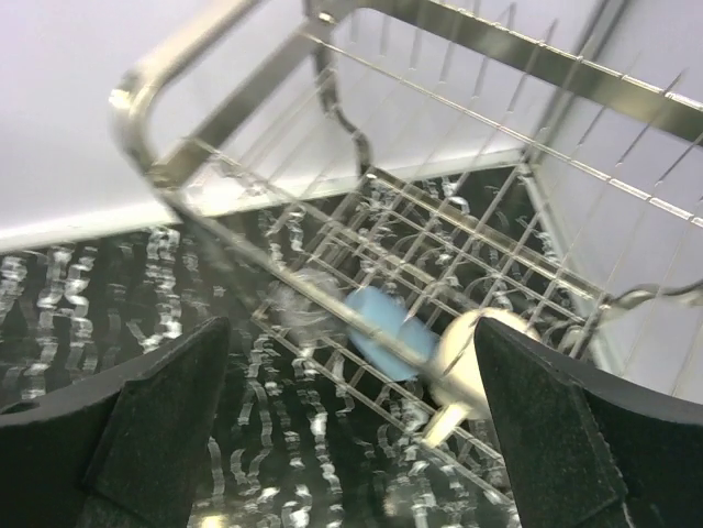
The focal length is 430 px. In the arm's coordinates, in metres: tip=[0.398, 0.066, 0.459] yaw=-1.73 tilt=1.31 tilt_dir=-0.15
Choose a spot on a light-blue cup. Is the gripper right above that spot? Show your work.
Light-blue cup: pixel (379, 310)
Going straight down, the gripper lands at: (370, 432)
Gap right in the image ≈ 0.014 m
Gap up in the image ≈ 0.121 m
Image right, in the arm's axes = (cos(yaw), sin(yaw)) = (cos(-1.73), sin(-1.73)) = (-0.159, -0.987)
Image up, in the arm's axes = (-sin(yaw), cos(yaw)) = (0.987, -0.159)
Move = gap right × image right + gap up × image up = 0.014 × (-0.159, -0.987) + 0.121 × (0.987, -0.159) = (0.117, -0.033) m
New position = tip + move = (0.398, 0.066) + (0.117, -0.033) = (0.515, 0.033) m
Length of the move = √(0.117² + (-0.033)²) = 0.122 m
Lined up (within 0.02 m)? 0.122 ≥ 0.02, so no
